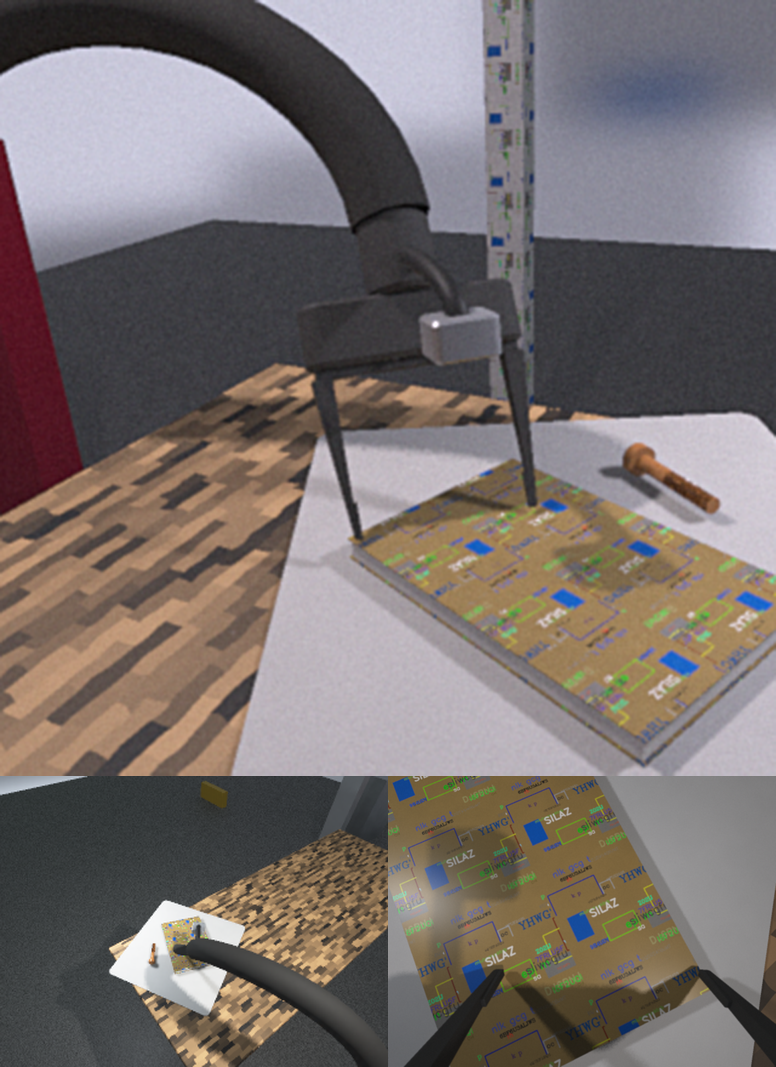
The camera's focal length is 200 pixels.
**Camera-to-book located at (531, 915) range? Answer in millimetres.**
Roughly 118 millimetres.

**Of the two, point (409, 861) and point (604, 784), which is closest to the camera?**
Point (409, 861).

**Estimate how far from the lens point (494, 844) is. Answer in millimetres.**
Roughly 125 millimetres.

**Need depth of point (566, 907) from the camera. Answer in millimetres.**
Roughly 118 millimetres.

